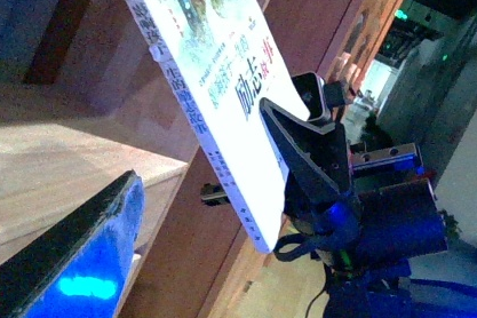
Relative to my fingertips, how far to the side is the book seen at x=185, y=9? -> My estimate is 5.4 cm to the left.
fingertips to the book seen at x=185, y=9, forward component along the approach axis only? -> 12.7 cm along the approach axis.
